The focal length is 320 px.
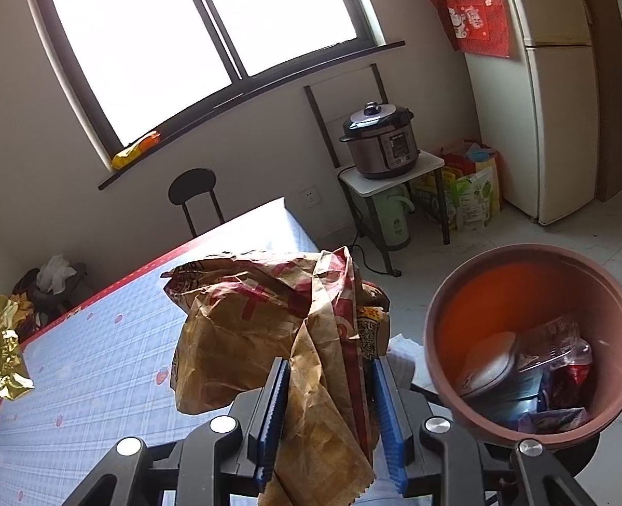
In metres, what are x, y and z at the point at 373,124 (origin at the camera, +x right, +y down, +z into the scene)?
(0.221, -0.469, 1.085)

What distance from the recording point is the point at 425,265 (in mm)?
1380

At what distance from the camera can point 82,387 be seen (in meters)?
0.440

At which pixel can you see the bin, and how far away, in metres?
(533, 348), 0.335 metres

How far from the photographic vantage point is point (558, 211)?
1184 millimetres

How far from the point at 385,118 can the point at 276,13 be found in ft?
2.667

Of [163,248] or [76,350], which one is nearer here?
[76,350]

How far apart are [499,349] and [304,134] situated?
4.239ft

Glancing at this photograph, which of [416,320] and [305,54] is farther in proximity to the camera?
[305,54]

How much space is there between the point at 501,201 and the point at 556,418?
1516 mm

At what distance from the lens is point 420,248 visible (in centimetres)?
148.2

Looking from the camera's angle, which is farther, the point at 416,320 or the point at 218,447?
the point at 416,320

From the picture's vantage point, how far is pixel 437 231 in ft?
5.006

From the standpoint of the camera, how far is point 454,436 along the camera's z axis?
0.064m

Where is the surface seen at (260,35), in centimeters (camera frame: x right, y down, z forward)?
(-25.4, -104.5, 125.8)

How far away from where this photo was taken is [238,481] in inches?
2.31

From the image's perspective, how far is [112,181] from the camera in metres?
1.253

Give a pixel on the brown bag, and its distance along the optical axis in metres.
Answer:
[274, 332], 0.131 metres

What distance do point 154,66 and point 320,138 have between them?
897mm
